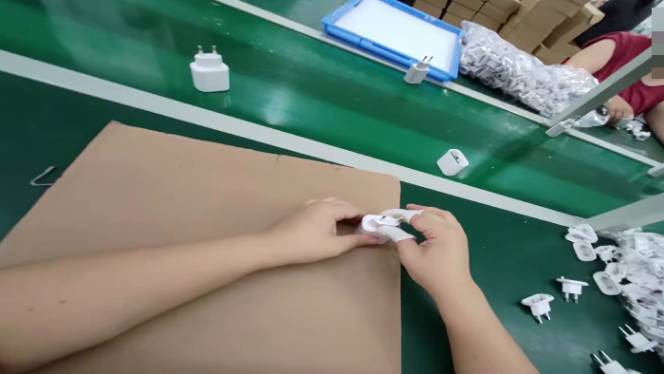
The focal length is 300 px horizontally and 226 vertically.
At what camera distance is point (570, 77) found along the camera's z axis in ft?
2.388

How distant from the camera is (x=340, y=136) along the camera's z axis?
0.551 meters

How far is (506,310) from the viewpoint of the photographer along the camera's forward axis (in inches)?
14.18

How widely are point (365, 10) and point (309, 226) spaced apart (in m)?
0.917

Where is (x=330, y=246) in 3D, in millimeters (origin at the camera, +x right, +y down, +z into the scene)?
(0, 85, 319)

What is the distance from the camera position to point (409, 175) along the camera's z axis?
0.478 metres

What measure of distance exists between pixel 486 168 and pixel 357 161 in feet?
0.962

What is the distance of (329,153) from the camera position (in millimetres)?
468

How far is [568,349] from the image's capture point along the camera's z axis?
334 mm

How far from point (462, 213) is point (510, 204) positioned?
116 mm

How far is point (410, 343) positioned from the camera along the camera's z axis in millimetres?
319

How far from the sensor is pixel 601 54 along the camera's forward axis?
2.946 ft

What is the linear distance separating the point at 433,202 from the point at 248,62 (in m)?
0.489

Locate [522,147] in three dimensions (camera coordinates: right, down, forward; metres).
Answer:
(0.456, -0.129, 0.645)

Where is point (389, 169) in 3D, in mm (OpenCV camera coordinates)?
(96, -38, 480)

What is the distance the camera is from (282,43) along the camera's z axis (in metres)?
0.654
